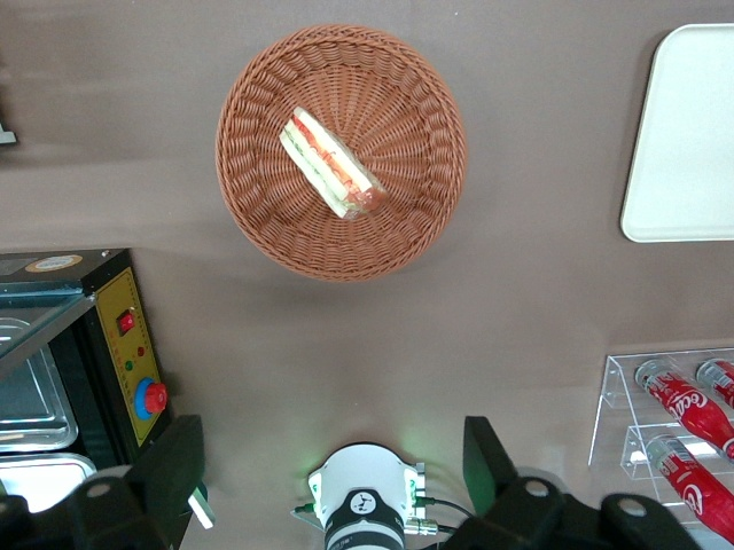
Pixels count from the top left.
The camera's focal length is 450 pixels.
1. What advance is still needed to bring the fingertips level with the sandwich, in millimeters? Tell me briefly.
337 mm from the fingertips.
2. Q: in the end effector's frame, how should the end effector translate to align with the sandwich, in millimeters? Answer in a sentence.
Adjust 26 mm left and 121 mm up.
